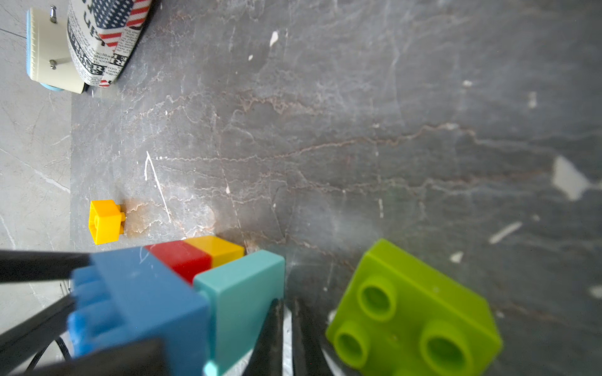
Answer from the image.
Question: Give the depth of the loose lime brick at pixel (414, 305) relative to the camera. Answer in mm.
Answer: It's 53 mm away.

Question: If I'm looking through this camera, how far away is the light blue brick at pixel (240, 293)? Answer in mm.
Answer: It's roughly 79 mm from the lens.

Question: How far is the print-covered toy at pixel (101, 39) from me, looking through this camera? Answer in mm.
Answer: The camera is 174 mm from the print-covered toy at pixel (101, 39).

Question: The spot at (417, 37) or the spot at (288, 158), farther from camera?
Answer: It would be the spot at (288, 158).

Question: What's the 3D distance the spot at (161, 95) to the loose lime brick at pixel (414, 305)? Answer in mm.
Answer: 203 mm

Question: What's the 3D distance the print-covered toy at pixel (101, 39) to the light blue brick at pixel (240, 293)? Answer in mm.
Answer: I get 225 mm.

